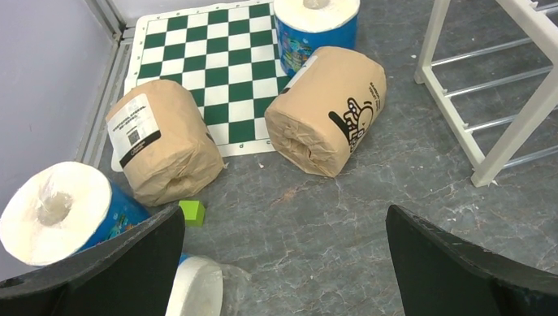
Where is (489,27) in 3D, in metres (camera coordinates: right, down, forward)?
(0.328, -0.204, 0.543)

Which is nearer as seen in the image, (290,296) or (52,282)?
(52,282)

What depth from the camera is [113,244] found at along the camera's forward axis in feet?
0.331

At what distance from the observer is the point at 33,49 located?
500mm

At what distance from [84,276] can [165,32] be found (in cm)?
62.2

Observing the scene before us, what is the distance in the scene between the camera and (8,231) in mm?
336

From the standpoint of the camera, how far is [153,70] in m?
0.581

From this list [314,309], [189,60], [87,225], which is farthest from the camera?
[189,60]

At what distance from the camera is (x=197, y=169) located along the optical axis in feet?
1.330

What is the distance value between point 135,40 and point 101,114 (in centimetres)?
14.7

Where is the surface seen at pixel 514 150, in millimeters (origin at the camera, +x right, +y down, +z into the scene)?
(236, -7, 342)

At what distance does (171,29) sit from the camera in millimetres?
630

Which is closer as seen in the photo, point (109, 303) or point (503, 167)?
point (109, 303)

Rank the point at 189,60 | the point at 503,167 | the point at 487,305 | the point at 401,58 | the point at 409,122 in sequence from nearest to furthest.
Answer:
the point at 487,305, the point at 503,167, the point at 409,122, the point at 401,58, the point at 189,60

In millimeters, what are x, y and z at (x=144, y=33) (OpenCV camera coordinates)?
(-235, -218, 633)

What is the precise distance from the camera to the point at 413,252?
0.116 meters

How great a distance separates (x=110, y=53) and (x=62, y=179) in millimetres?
383

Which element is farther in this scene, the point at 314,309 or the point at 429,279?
the point at 314,309

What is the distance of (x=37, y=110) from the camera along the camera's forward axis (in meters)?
0.496

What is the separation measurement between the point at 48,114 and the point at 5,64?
0.276 ft

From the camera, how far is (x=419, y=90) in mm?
494

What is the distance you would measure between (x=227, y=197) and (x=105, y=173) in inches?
7.25

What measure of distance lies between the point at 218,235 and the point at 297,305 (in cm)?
12.3
